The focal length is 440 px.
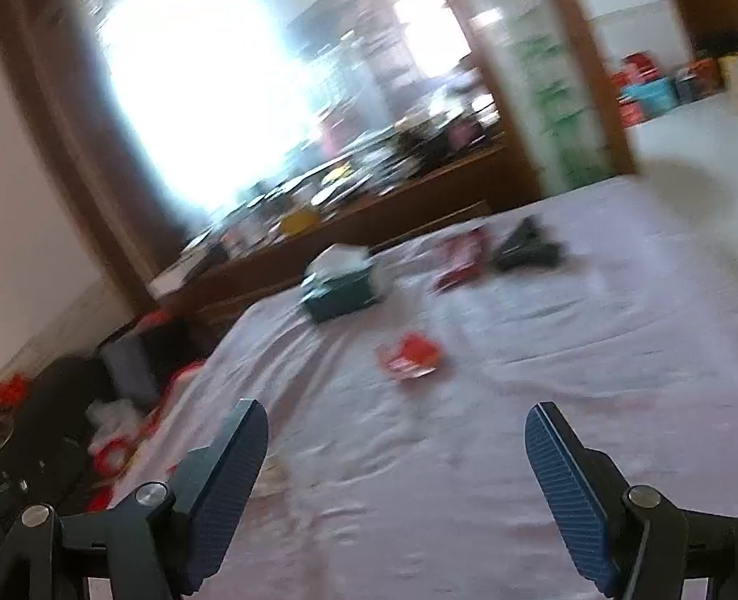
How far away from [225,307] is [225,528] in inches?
53.30

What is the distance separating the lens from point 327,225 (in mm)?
1091

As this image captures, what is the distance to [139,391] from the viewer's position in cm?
130.2

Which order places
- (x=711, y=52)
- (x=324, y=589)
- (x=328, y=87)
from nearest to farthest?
(x=324, y=589)
(x=328, y=87)
(x=711, y=52)

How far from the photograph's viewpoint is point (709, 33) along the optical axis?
9.227 feet

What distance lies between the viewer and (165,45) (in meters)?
1.412

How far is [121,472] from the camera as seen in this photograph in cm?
107.7

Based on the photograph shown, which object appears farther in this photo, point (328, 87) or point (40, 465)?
point (328, 87)

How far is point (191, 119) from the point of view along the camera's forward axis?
1.575 m

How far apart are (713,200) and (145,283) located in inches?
108.42

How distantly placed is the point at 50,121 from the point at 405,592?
182.1 centimetres

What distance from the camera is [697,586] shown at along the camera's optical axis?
0.167 m

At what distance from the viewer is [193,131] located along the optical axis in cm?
158.8

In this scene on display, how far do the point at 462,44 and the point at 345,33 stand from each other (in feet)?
5.181

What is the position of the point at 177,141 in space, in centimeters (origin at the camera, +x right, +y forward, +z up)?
(-76.9, 154.2, 62.3)

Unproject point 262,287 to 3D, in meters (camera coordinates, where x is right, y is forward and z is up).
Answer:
(-0.313, 1.258, 0.037)

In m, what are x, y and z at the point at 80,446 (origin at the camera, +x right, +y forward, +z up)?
(-0.965, 1.162, -0.487)

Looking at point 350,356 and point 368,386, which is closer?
point 368,386

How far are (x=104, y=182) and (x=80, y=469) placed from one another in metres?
0.975

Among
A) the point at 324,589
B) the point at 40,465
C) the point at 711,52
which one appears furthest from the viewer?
the point at 711,52

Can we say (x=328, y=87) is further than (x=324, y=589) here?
Yes

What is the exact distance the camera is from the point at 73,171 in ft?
4.508

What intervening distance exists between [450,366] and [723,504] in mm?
344
